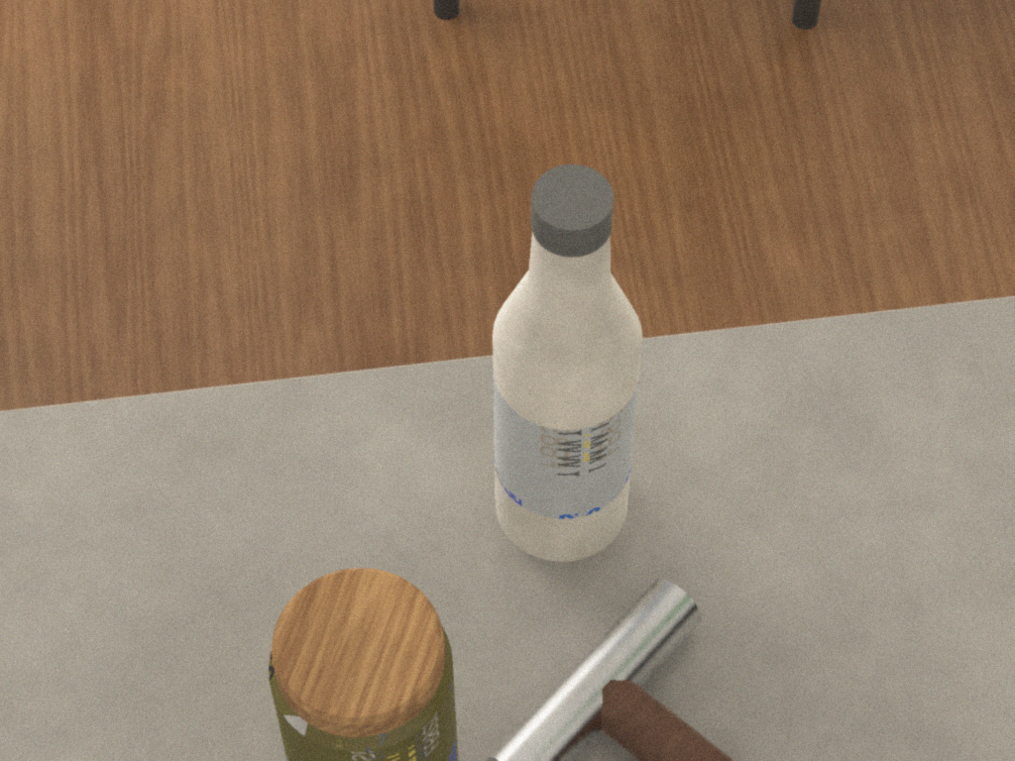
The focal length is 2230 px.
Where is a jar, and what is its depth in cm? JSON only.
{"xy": [363, 672], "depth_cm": 80.7}
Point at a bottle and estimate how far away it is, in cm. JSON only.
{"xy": [566, 378], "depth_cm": 87.0}
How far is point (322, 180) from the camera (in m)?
2.250
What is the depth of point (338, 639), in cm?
81.4
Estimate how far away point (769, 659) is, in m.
0.968
